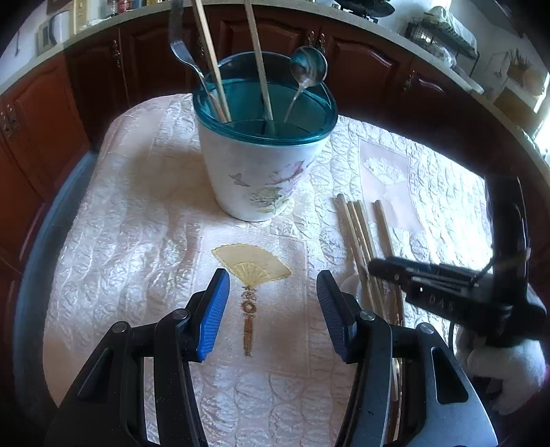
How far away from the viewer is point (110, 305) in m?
0.143

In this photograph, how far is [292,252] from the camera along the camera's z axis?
0.684 ft

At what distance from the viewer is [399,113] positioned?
2.449 feet

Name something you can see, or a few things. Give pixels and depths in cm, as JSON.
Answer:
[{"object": "floral utensil holder", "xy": [261, 172], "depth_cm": 15.2}, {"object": "white spoon", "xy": [351, 285], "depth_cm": 19.5}, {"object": "fork", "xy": [182, 55], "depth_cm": 11.3}, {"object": "quilted tablecloth", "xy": [138, 220], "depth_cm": 19.4}, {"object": "yellow fan motif", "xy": [251, 265], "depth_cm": 19.4}]

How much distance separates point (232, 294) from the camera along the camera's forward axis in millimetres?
175

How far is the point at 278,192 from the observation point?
18.1cm

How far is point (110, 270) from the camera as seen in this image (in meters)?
0.161

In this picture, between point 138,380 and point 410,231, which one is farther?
point 410,231

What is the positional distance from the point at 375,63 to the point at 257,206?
83.6 centimetres

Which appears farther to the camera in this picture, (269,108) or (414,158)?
(414,158)

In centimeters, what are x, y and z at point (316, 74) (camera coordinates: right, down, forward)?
(4.0, -13.6, 15.4)

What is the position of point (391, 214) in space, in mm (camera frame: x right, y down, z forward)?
(163, -15, 259)

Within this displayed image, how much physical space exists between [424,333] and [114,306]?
0.729 feet

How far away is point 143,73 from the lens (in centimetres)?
60.2

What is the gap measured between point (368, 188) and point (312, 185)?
0.280 ft

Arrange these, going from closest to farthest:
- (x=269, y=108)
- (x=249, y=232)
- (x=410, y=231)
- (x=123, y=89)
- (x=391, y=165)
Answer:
1. (x=269, y=108)
2. (x=249, y=232)
3. (x=410, y=231)
4. (x=391, y=165)
5. (x=123, y=89)

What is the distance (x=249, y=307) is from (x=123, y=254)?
13.5cm

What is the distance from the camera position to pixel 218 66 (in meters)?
0.146
